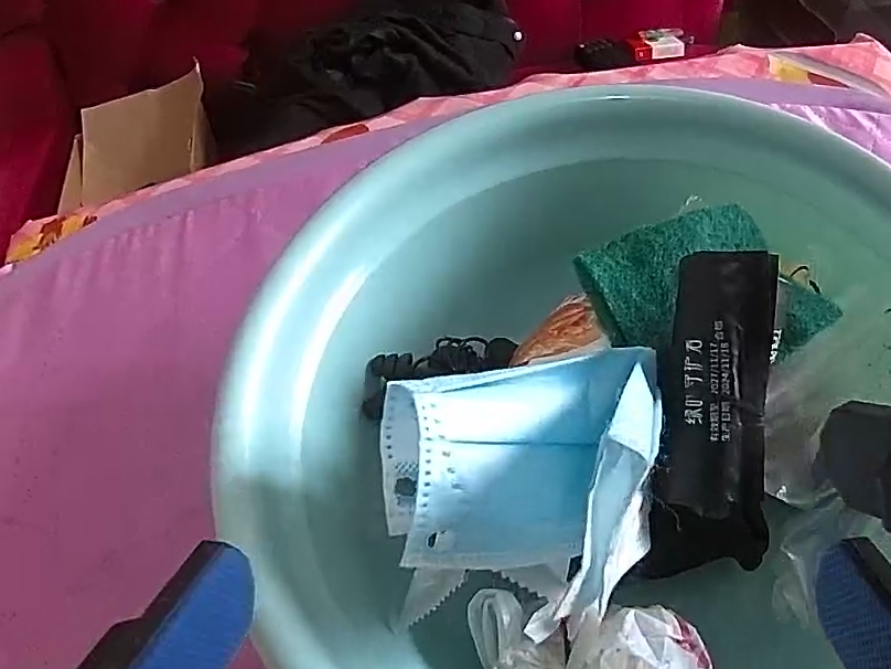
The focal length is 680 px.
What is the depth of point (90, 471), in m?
0.270
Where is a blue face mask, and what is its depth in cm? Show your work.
Pixel: (507, 466)
Opposite edges: (521, 367), (521, 566)
Apparent span = 566 − 367 = 199 px
Real span ≈ 5.2 cm
Distance from the camera = focal length × real span ÷ apparent span = 680 × 5.2 ÷ 199 = 17.8 cm
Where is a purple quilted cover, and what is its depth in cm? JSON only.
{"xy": [60, 391], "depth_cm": 29.2}
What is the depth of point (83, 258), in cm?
33.8
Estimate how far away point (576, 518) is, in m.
0.167
